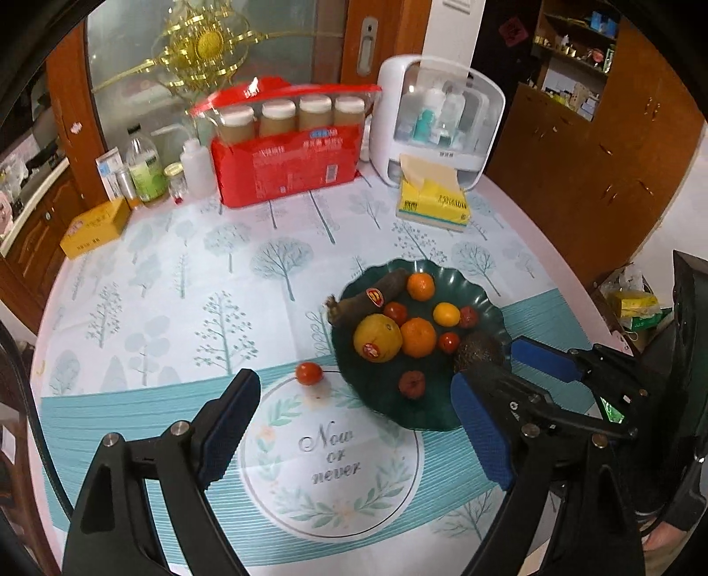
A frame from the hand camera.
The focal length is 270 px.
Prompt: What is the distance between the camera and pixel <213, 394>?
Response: 27.6 centimeters

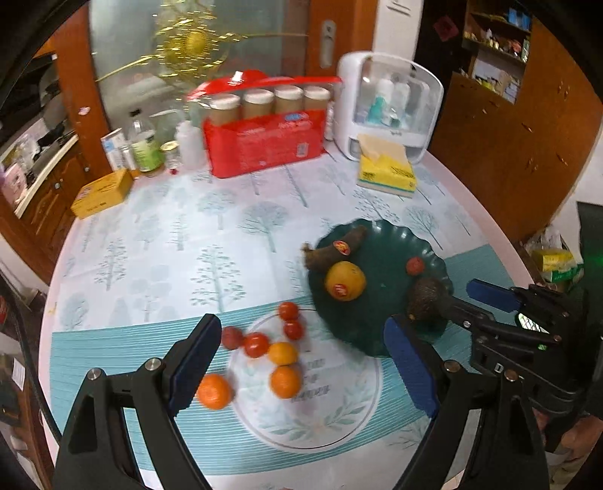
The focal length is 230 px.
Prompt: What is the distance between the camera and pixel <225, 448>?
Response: 20.1 centimeters

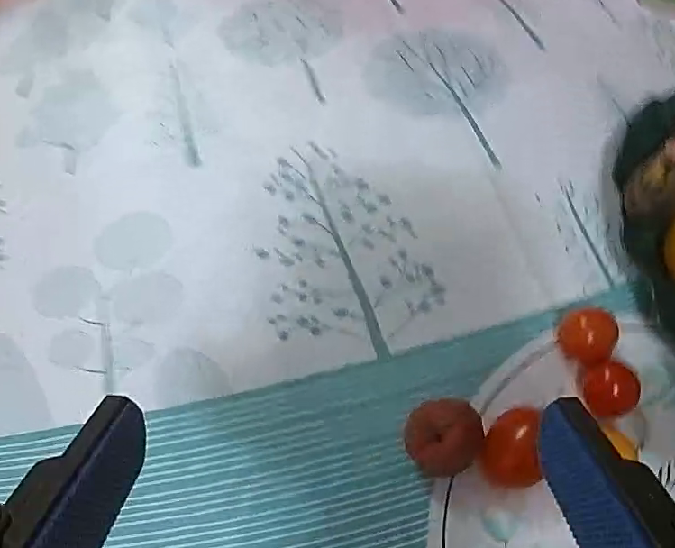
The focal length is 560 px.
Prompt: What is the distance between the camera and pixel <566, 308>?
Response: 25.9 centimeters

